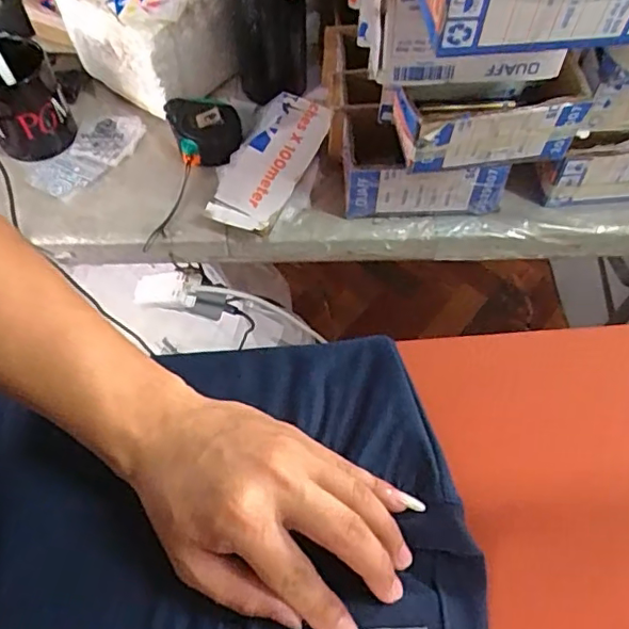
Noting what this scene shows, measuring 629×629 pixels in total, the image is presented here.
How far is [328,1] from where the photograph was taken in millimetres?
725

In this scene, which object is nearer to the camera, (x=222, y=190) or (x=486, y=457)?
(x=486, y=457)

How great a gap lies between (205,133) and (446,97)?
0.249 metres

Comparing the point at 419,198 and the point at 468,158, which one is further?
the point at 419,198

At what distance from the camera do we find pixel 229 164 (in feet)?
2.075

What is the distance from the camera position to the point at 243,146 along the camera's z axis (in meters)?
0.636

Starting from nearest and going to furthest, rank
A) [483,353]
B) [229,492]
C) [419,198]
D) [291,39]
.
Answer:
[229,492]
[483,353]
[419,198]
[291,39]

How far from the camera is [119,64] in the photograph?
0.649 metres

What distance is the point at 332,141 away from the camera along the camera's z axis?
0.606 metres

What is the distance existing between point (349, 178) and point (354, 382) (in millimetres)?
247

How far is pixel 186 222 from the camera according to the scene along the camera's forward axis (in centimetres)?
60.7

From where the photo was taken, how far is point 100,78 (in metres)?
0.702

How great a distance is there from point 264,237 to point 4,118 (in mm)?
297

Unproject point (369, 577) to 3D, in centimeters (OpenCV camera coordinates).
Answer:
(2.8, 13.0, 30.0)

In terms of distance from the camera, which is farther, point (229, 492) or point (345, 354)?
point (345, 354)

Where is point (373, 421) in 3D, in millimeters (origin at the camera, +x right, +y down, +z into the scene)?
(37, 65, 367)

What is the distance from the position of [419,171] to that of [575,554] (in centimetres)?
33.8

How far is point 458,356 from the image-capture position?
0.390 metres

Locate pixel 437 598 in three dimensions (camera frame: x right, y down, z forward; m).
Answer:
(0.065, 0.148, 0.315)

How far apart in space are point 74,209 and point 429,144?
0.370 metres

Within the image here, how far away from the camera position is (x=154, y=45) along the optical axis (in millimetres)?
598

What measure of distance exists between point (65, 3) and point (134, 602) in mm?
613

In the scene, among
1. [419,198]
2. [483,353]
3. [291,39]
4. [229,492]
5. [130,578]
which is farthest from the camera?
[291,39]
